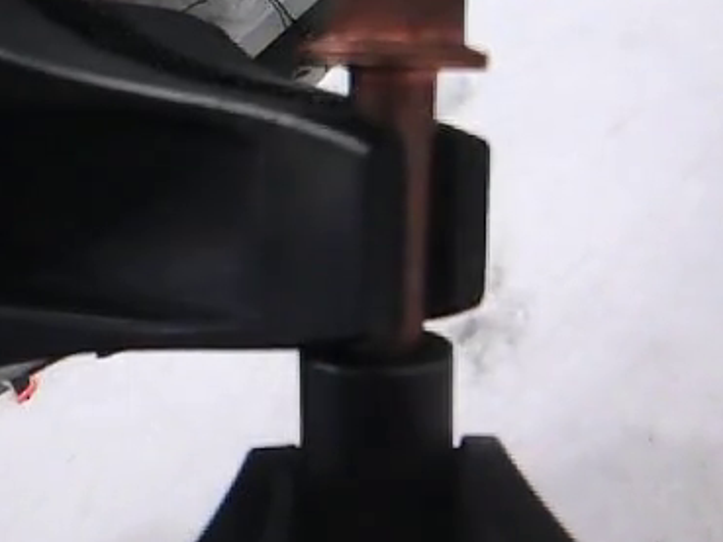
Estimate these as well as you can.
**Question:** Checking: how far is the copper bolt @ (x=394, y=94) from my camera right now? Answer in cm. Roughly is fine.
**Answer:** 10 cm

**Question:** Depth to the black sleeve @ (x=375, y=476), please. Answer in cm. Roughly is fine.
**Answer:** 10 cm

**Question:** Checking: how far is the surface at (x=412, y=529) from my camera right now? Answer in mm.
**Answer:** 104 mm

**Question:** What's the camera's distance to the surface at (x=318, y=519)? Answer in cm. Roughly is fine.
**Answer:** 11 cm

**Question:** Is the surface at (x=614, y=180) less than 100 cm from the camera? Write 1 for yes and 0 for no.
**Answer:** 1

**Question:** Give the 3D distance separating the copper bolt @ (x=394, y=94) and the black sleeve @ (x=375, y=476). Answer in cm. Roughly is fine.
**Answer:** 4 cm

